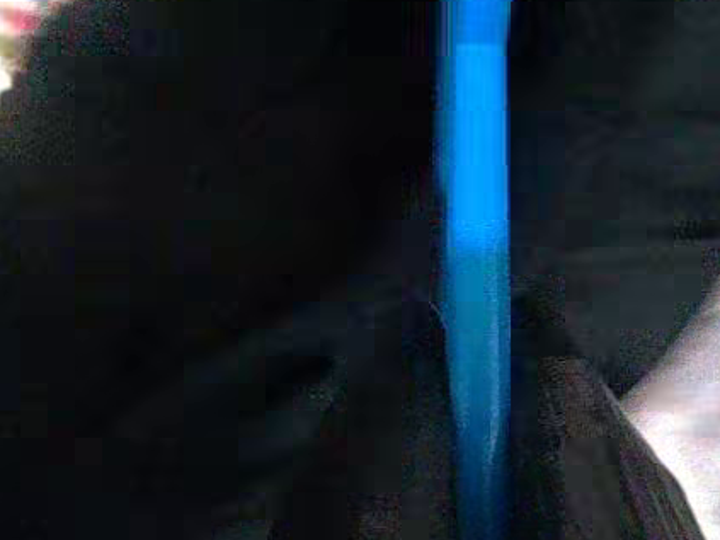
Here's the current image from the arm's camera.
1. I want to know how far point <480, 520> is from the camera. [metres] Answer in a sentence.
The range from the camera to point <480, 520> is 0.067 metres.
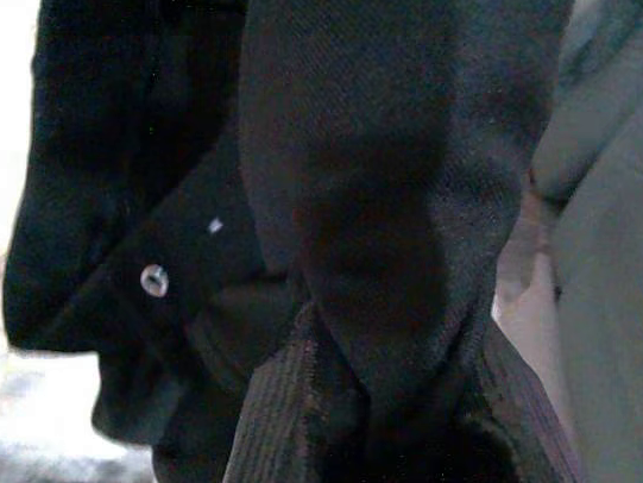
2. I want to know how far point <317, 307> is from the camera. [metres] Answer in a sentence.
The range from the camera to point <317, 307> is 0.066 metres.
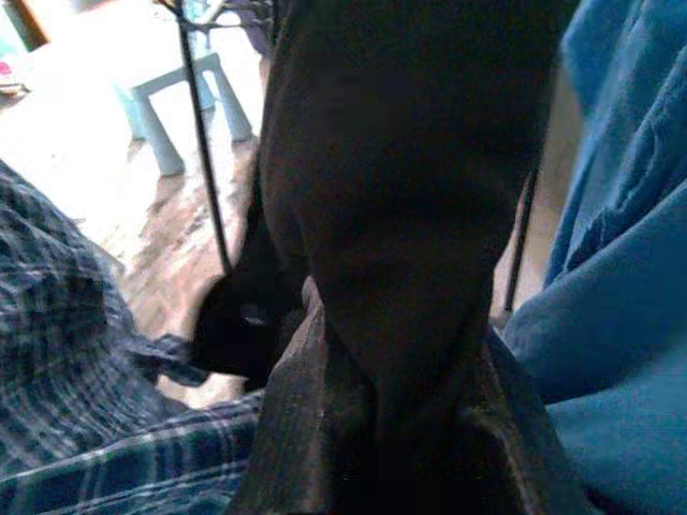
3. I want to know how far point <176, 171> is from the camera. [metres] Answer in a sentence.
The range from the camera to point <176, 171> is 1.157 metres.
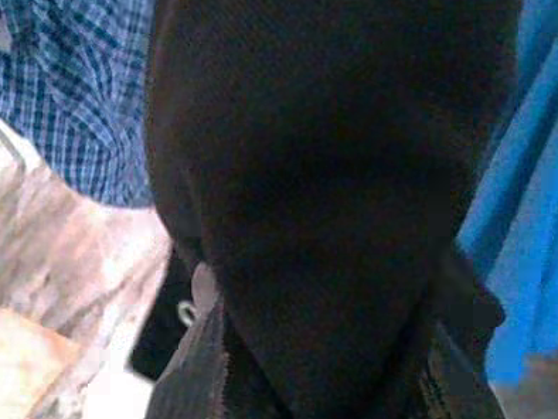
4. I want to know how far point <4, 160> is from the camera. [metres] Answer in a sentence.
The range from the camera to point <4, 160> is 1.234 metres.
